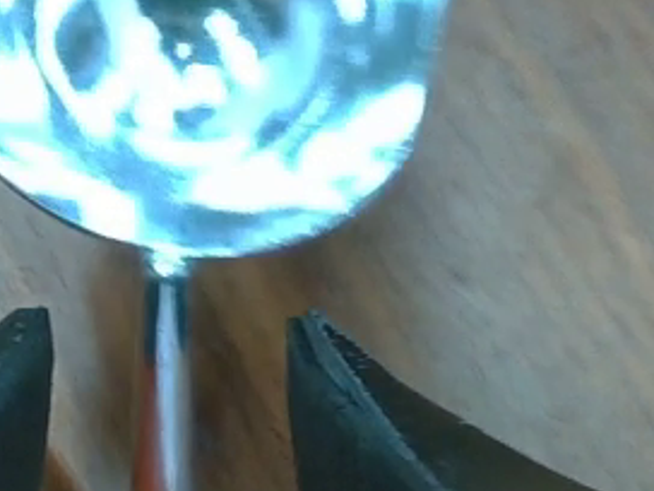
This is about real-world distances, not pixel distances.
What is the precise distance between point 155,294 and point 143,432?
25mm

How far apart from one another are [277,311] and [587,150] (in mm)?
61

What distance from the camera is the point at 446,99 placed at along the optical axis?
0.563 ft

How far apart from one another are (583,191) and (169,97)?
0.286 ft

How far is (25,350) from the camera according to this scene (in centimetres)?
12.3

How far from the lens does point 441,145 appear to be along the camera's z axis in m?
0.172

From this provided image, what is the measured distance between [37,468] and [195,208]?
0.156 feet

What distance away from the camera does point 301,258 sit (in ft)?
0.566

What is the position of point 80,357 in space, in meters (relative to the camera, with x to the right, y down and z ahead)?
(-0.046, 0.021, 0.172)

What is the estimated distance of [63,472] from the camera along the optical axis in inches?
6.85

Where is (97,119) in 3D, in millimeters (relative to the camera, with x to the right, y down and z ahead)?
(-29, -16, 116)

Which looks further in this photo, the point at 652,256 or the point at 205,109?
the point at 652,256

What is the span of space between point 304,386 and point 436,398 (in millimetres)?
44

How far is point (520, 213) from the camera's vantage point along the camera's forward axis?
0.175 m

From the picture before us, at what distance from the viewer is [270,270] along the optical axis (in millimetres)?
172

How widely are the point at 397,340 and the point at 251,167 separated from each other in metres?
0.066

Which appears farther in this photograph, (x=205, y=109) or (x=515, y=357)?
(x=515, y=357)

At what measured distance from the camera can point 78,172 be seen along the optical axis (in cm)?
11.8

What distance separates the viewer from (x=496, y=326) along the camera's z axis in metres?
0.176

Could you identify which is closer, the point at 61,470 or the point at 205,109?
the point at 205,109

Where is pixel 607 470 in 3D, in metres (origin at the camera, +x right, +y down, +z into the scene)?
(0.049, 0.040, 0.180)
